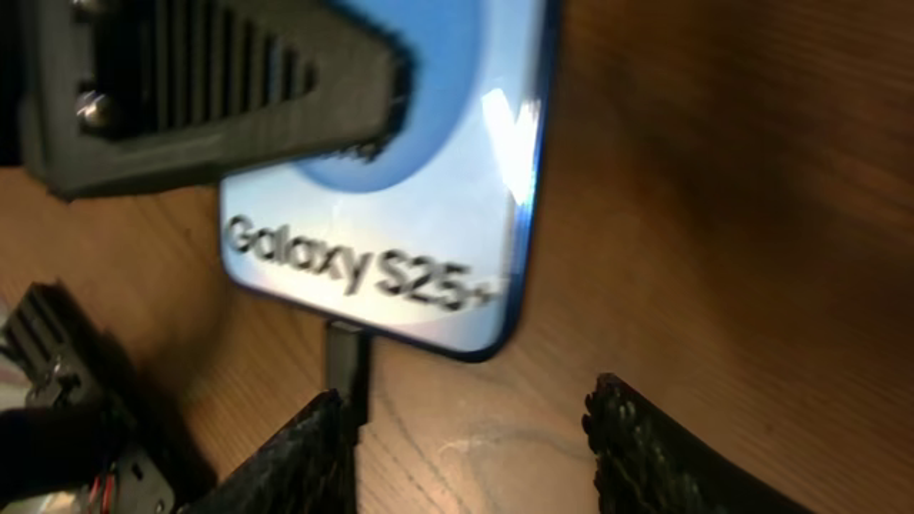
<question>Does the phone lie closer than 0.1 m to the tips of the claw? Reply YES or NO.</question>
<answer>YES</answer>
